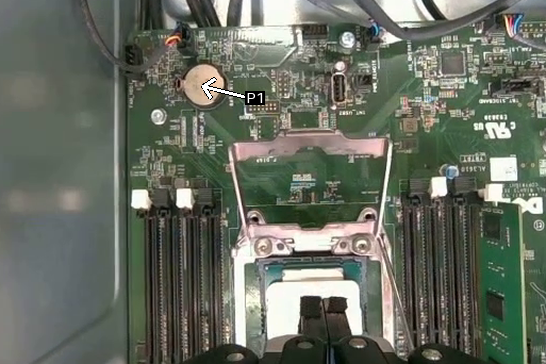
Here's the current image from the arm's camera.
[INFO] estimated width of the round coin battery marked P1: 22 mm
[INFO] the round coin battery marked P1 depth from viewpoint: 203 mm
